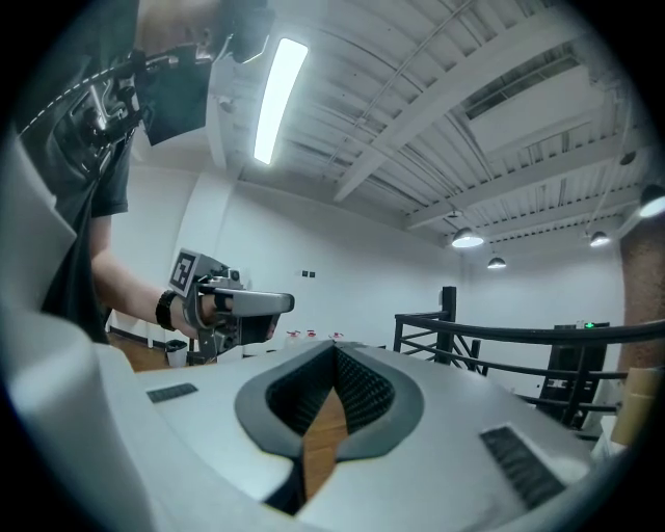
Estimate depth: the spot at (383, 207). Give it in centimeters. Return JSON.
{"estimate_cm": 313.7}
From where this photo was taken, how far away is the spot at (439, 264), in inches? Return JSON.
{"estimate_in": 149.8}
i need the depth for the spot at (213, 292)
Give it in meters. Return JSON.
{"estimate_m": 0.177}
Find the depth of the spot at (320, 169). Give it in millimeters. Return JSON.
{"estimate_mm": 2273}
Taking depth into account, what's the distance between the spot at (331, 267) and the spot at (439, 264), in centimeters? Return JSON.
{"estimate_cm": 316.2}
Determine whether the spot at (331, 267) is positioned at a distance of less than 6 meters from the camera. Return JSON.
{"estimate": true}
